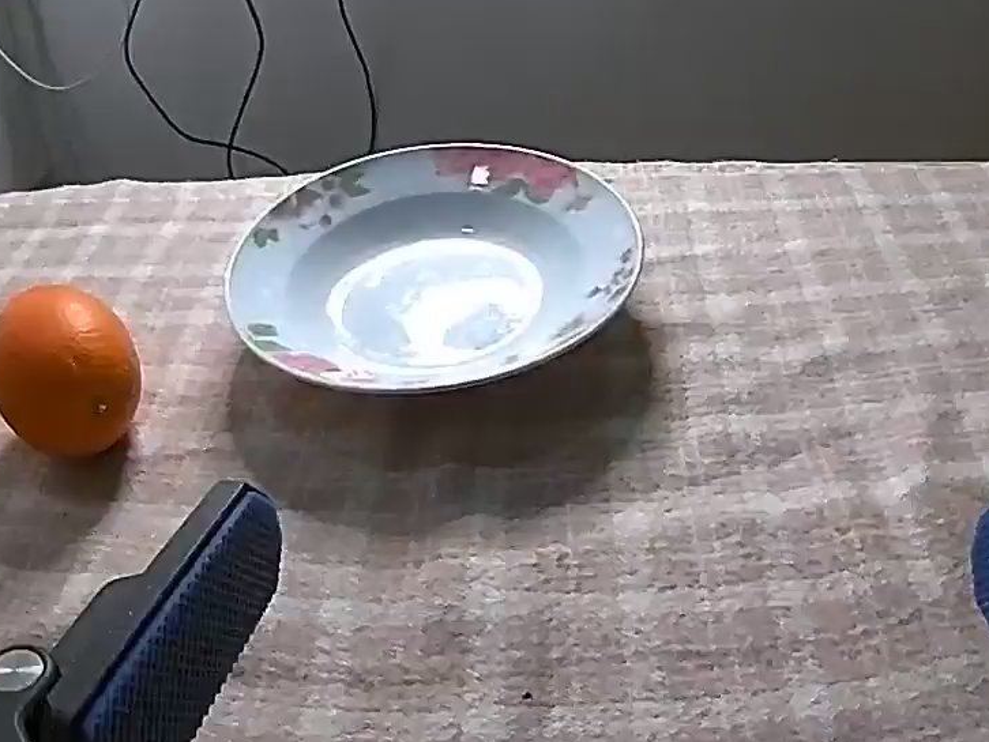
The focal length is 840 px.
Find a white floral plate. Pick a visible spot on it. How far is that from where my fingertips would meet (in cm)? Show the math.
Where the fingertips would meet: pixel (625, 487), depth ≈ 12.9 cm
White floral plate: pixel (413, 266), depth ≈ 38.2 cm
Ahead = object depth - fingertip depth = 38.2 - 12.9 = 25.3 cm
Right of the fingertips ≈ -9.6 cm
Down from the fingertips ≈ -3.2 cm
Distance = √(ahead² + right² + down²) = √(25.3² + (-9.6)² + (-3.2)²) = 27.2 cm
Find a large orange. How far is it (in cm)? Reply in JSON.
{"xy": [66, 371], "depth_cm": 25.4}
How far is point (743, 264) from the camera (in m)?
0.395
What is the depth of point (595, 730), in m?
0.206
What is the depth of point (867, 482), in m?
0.282
